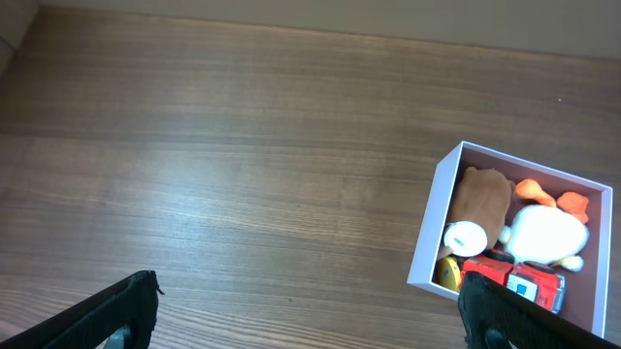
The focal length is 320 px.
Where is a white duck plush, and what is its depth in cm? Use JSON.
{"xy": [544, 238], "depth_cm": 40.0}
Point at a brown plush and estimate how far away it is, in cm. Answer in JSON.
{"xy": [481, 200], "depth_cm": 39.6}
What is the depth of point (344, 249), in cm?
46.0
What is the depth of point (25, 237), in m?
0.473
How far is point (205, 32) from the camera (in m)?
0.597
